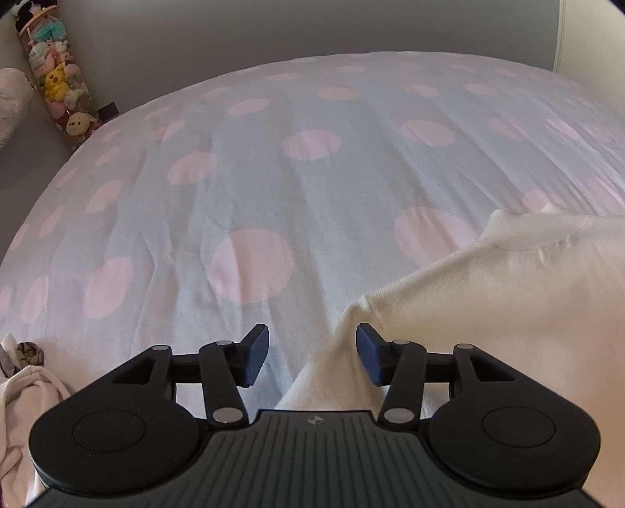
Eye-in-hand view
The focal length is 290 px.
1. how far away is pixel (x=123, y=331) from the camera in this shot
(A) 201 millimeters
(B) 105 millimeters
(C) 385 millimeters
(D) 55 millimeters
A
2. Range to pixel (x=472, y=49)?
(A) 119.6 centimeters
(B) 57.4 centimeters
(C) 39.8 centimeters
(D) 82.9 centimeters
A
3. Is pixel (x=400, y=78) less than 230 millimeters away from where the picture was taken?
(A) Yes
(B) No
B
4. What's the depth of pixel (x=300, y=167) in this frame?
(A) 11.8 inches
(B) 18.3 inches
A
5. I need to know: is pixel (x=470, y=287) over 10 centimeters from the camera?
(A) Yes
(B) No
A
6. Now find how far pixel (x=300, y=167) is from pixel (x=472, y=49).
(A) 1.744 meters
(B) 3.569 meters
A
